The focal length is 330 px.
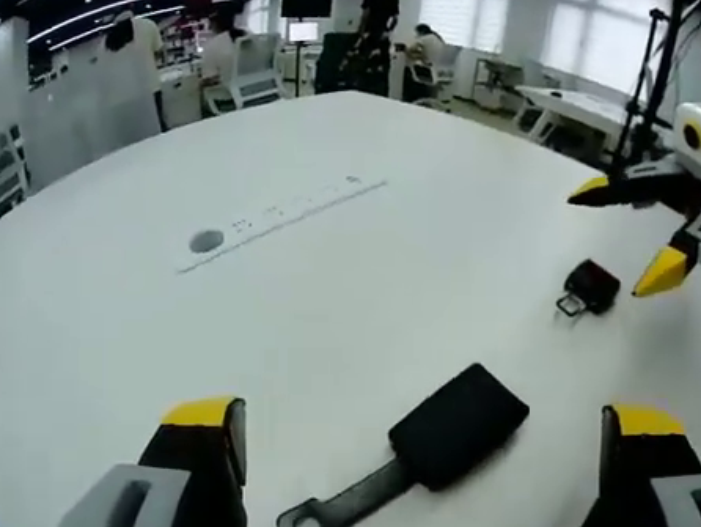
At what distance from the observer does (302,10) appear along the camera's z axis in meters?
2.375

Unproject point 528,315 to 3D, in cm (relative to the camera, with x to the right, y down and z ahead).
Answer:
(14.9, 4.6, 25.1)

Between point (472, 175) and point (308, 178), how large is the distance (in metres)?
0.242

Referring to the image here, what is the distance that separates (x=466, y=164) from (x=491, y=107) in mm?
3778

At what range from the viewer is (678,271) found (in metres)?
0.157

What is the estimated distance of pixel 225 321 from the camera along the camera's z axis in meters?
0.257

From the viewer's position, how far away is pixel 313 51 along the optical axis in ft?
9.765

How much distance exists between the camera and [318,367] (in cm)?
22.5

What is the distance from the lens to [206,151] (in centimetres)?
55.8

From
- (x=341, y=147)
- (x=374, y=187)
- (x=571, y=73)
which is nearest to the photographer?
(x=374, y=187)

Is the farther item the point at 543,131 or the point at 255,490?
the point at 543,131

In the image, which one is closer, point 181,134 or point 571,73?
point 181,134

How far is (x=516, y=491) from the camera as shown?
144mm

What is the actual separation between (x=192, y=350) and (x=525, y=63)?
2512 mm

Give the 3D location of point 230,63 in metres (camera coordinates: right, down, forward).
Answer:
(-0.878, -1.293, 1.853)

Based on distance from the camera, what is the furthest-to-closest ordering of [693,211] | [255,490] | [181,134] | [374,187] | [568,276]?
[181,134] > [374,187] > [568,276] > [693,211] > [255,490]

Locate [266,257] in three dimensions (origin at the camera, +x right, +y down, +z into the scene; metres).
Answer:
(-0.083, -0.005, 0.320)

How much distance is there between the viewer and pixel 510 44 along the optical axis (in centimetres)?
298.8

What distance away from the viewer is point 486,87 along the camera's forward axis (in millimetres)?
3410

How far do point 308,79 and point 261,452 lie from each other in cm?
352.7

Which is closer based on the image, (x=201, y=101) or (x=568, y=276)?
(x=568, y=276)

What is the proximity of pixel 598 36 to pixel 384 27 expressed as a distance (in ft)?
7.891

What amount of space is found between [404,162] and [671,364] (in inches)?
17.66
